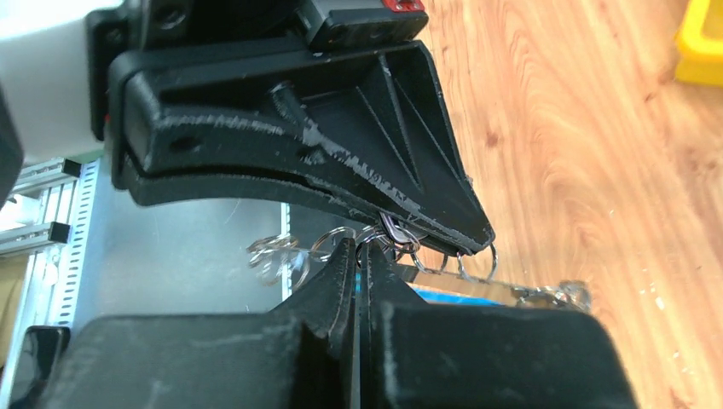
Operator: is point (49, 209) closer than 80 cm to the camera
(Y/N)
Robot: Y
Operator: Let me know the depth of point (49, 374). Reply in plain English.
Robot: Point (49, 374) sits 47.8 cm from the camera.
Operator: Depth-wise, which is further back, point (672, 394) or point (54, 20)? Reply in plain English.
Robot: From the camera's viewpoint, the farther of point (672, 394) and point (54, 20) is point (672, 394).
